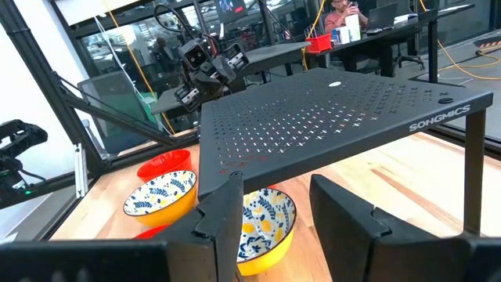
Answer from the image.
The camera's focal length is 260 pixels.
Distance the end effector must still advance to come level with the floral mini bowl at <268, 220>? Round it. 0.18 m
Using the camera on the wrist, should the hand be nudged up or down to point right at the floral mini bowl at <268, 220>? down
